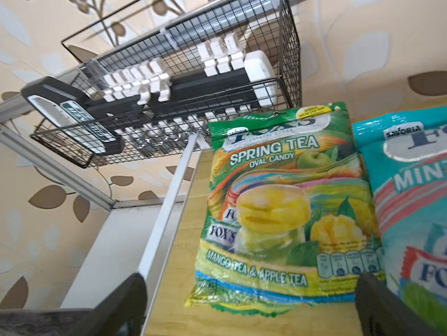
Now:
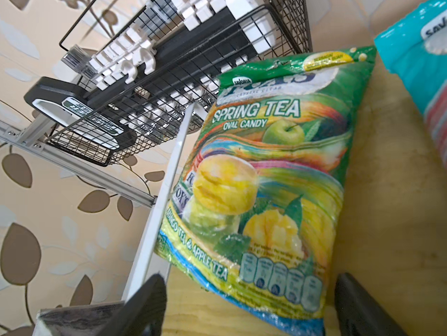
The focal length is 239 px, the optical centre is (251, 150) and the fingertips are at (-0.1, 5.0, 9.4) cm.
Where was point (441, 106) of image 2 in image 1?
[384, 193]
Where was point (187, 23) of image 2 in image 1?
[207, 70]
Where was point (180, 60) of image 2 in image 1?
[195, 99]
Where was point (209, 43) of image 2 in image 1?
[225, 93]
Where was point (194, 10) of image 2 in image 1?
[215, 63]
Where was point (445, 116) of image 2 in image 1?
[384, 201]
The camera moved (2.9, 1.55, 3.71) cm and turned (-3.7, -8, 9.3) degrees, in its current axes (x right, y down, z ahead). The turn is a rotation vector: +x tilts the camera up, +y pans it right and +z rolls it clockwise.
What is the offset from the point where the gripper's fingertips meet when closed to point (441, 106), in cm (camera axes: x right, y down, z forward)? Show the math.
Match in image 1: (384, 193)
Lens distortion: small, but non-square pixels can throw off triangulation
Depth by eye ≈ 8.9 cm
Right of the camera = (x - centre x) × depth / focal length = (441 - 251) × 8.9 / 239 = 7.1 cm
Down from the camera = (y - centre y) × depth / focal length = (106 - 150) × 8.9 / 239 = -1.6 cm
From the fingertips = (right, down, depth) - fingertips = (7.1, -1.6, 8.9) - (-0.1, 5.0, 9.4) = (7.2, -6.6, -0.5) cm
If I closed now, would that point be between the fingertips? no
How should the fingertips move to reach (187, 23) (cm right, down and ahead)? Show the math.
Match in image 1: (207, 70)
Lens distortion: small
Corrected for the turn = (207, 70) rotated by (3.7, 8, -9.3) degrees = (227, 60)
Disparity in x = 227 - 187 = 40 px
Pixels from centre = 227 - 251 = -24 px
Depth = (focal length × move right - pixels from centre × move ahead) / disparity = (239 × 2.9 - (-24) × 3.71) / 40 = (693.1 - (-89.04)) / 40 = 782.14 / 40 = 19.6 cm
Right of the camera ≈ -5.2 cm
Down from the camera ≈ -9.7 cm
From the fingertips = (right, down, depth) - fingertips = (-5.2, -9.7, 19.6) - (-0.1, 5.0, 9.4) = (-5.1, -14.7, 10.2) cm
If I closed now, would that point be between the fingertips? no
